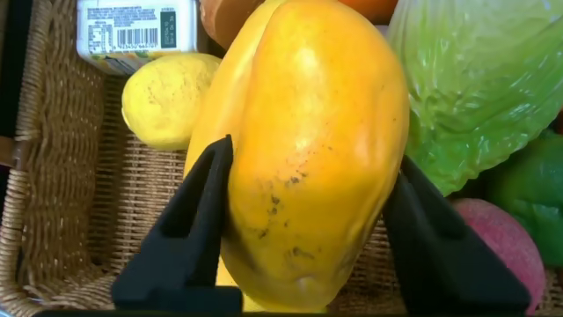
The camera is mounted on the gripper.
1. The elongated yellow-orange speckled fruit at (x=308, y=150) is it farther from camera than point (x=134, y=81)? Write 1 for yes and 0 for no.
0
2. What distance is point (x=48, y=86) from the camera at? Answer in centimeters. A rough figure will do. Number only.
18
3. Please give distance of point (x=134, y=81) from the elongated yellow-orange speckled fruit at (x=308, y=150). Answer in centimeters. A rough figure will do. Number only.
14
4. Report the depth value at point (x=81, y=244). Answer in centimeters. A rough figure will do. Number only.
21
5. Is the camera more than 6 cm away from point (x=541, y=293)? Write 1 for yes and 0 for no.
1
